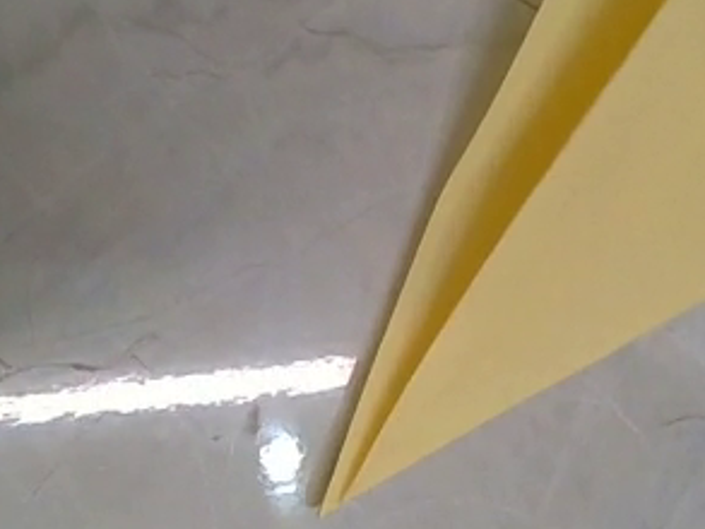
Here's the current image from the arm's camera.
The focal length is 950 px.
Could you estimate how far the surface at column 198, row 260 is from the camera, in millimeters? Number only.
132
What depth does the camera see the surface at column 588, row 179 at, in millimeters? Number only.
160
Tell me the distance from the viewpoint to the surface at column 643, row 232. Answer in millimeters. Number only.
171
